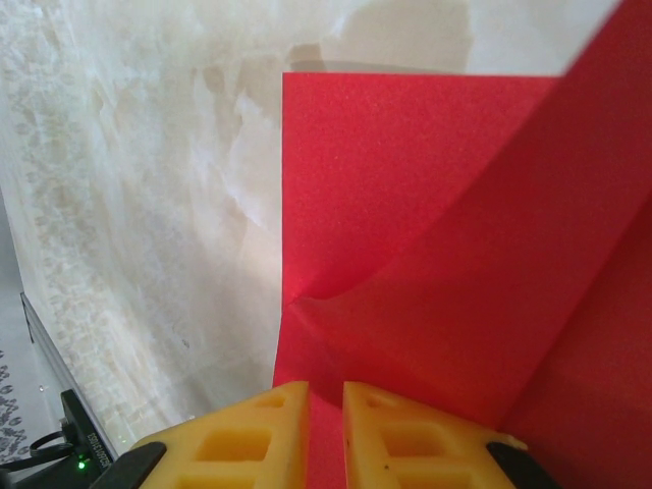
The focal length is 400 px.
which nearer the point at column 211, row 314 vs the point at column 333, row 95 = point at column 333, row 95
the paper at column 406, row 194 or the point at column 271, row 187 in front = paper at column 406, row 194
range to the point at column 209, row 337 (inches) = 5.6
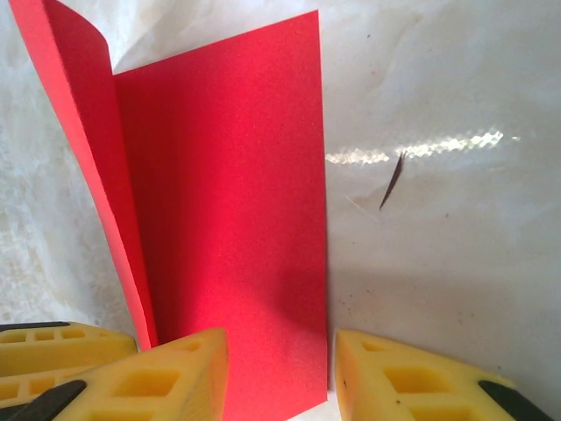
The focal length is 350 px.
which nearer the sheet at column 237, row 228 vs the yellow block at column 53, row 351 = sheet
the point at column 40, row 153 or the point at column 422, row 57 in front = point at column 422, row 57
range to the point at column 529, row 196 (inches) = 2.4
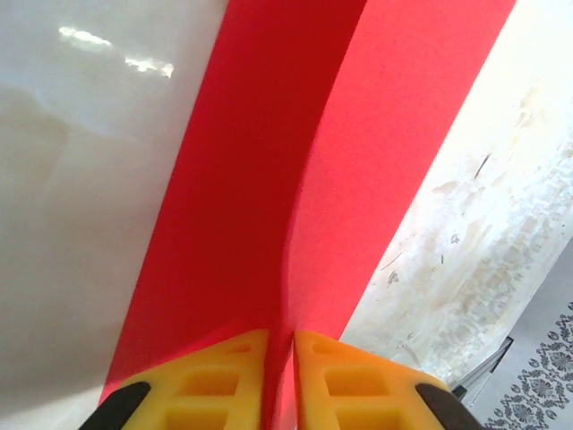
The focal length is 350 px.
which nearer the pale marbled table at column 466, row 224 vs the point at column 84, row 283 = point at column 84, row 283
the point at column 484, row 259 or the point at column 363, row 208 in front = point at column 363, row 208
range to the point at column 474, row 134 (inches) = 5.8
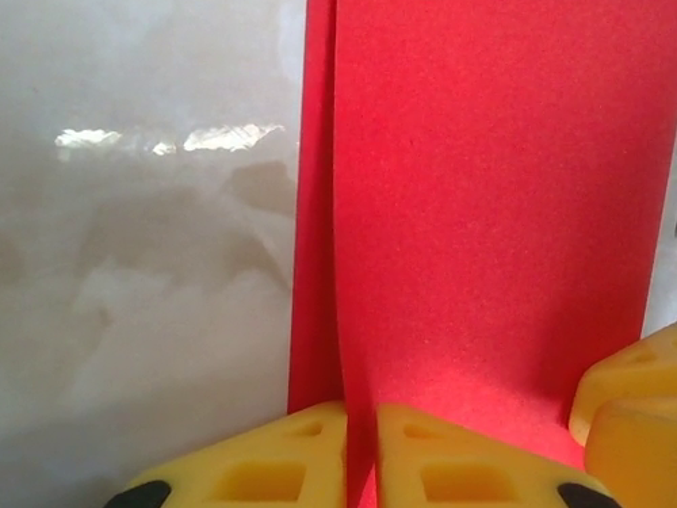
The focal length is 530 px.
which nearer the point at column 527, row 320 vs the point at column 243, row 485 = point at column 243, row 485
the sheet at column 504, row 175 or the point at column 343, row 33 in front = point at column 343, row 33
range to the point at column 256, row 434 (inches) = 3.1
